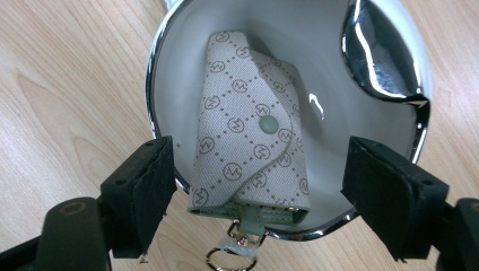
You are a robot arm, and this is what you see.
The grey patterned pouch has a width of 5.7 centimetres.
